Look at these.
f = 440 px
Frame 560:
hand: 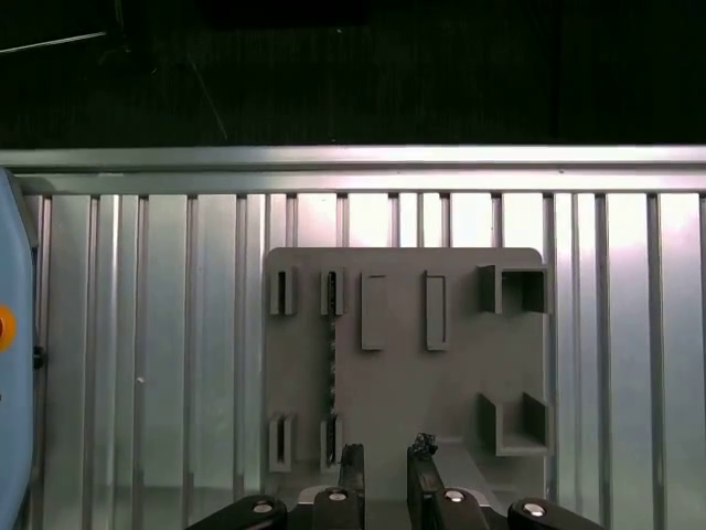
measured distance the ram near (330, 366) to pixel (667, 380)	257 mm
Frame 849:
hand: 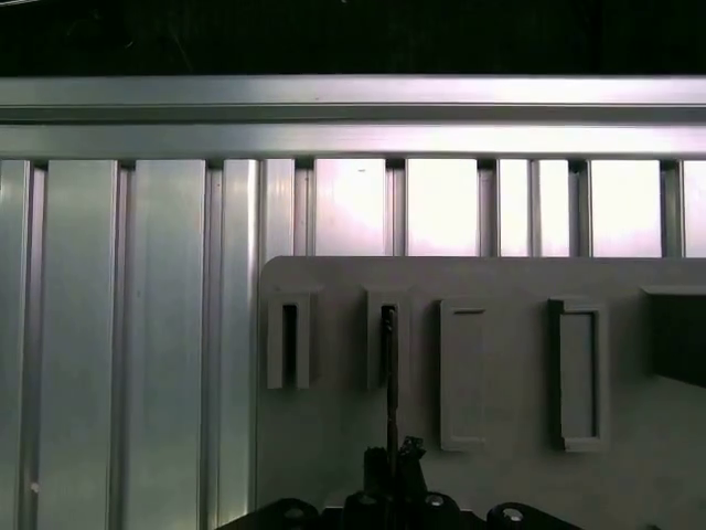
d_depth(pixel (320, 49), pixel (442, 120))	774 mm
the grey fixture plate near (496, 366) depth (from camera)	178 mm
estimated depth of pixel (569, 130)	187 mm
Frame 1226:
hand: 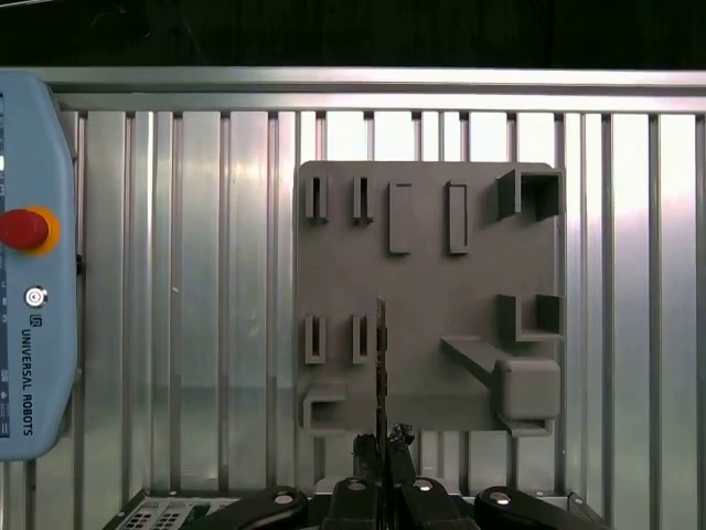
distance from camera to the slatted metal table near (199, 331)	356 mm
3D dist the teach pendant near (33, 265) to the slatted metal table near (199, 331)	129 mm
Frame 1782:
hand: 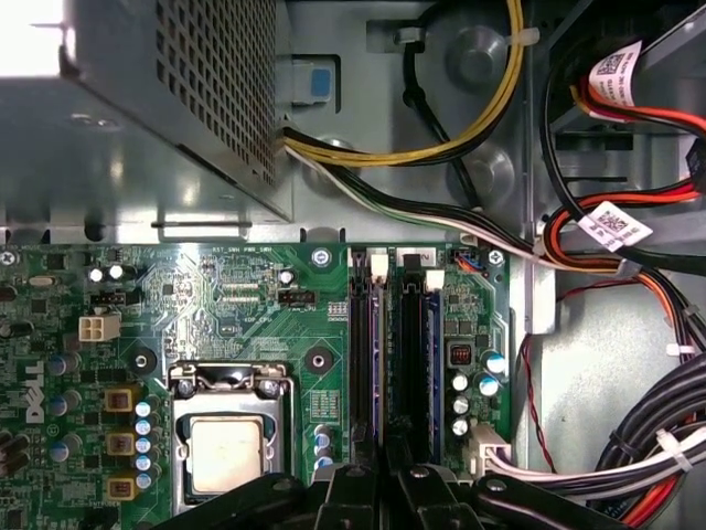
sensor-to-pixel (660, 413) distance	134 mm
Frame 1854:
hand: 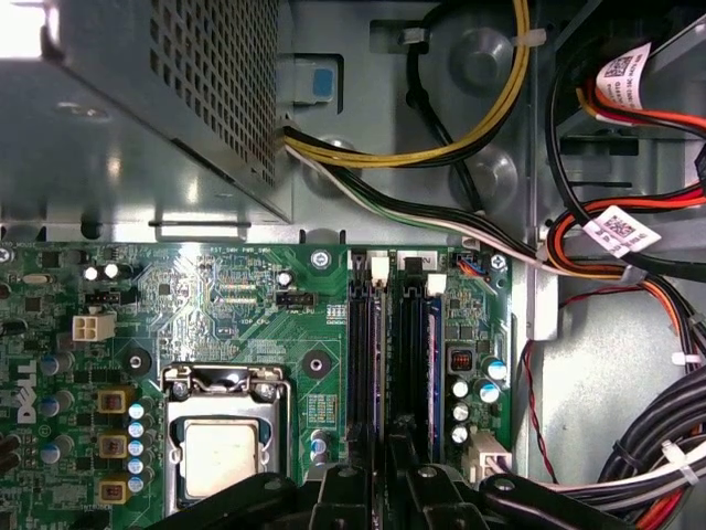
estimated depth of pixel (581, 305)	195 mm
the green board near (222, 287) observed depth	182 mm
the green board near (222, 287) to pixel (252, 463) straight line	72 mm
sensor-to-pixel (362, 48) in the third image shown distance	1141 mm
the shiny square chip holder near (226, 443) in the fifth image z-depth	176 mm
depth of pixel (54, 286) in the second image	186 mm
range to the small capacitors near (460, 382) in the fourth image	173 mm
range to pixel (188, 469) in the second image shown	184 mm
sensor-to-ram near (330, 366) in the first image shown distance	329 mm
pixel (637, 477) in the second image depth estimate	178 mm
